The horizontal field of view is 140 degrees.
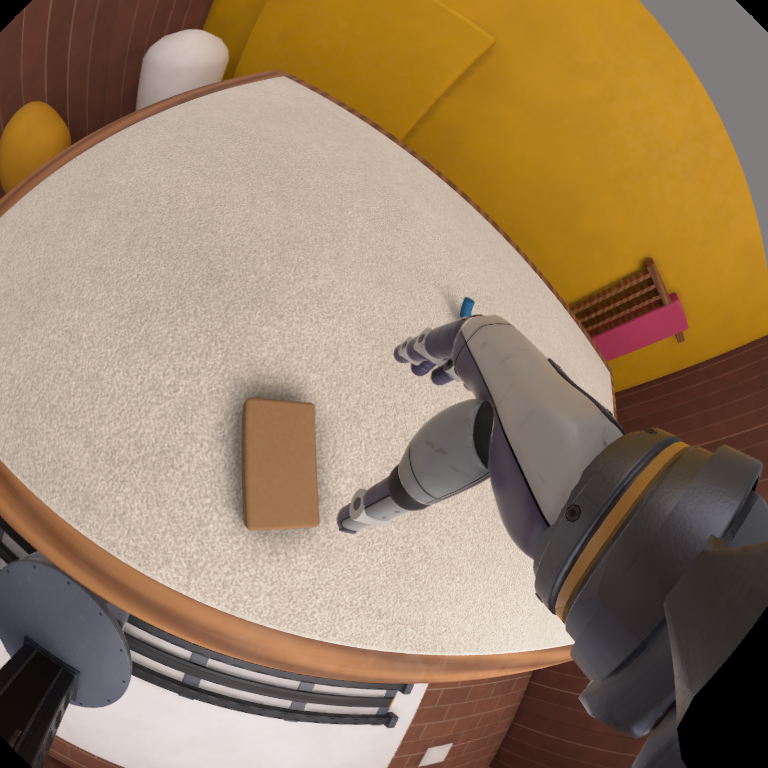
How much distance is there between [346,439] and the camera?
0.395 metres

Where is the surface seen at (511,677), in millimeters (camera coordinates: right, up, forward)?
(805, -1854, 1243)

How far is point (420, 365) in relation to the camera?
0.730 ft

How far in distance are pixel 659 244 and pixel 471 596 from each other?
6.287 ft

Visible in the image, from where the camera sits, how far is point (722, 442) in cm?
115.1

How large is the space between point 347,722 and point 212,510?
1.316m

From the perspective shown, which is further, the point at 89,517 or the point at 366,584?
the point at 366,584

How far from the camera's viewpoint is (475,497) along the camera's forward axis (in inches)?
19.15

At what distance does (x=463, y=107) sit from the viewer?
3.413 feet

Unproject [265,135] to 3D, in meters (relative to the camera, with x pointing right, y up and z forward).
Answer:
(-0.246, 0.515, 0.475)

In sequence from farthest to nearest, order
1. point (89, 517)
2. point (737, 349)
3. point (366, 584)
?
point (737, 349), point (366, 584), point (89, 517)

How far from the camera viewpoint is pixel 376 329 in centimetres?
47.5

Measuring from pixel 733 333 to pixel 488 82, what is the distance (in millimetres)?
2248

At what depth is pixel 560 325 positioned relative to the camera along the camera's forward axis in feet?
2.998

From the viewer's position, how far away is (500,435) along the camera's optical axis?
84 mm

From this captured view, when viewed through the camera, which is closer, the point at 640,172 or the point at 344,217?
the point at 344,217

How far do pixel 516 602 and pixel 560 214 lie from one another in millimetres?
1711

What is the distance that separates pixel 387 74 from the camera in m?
0.908

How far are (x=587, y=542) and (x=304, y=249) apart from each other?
1.615ft

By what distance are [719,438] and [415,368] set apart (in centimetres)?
240.8

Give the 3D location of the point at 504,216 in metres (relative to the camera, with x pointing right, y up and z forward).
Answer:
(0.660, 0.917, 1.464)

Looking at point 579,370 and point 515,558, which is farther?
point 579,370

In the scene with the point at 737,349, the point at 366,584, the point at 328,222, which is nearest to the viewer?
the point at 366,584
